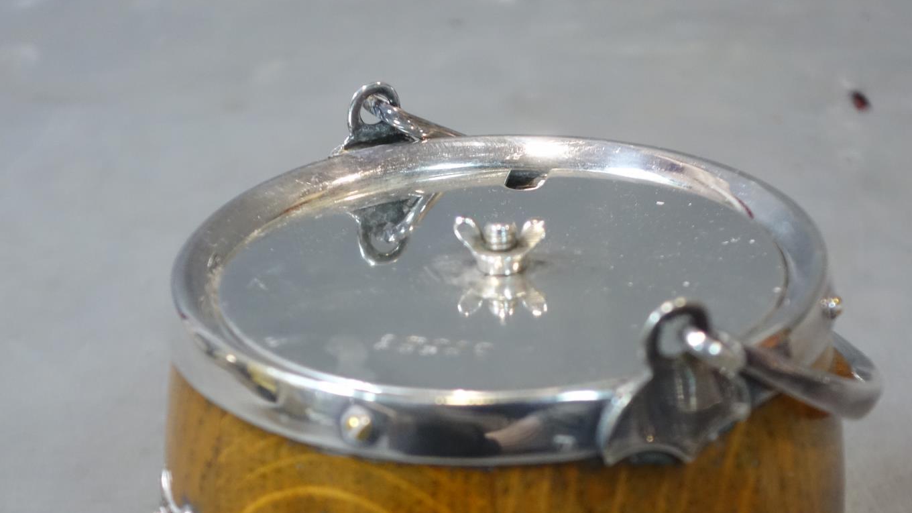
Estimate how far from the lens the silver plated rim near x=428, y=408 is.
37.9 cm

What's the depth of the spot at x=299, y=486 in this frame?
39.8 cm

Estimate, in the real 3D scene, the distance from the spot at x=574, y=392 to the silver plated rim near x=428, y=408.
2.7 cm

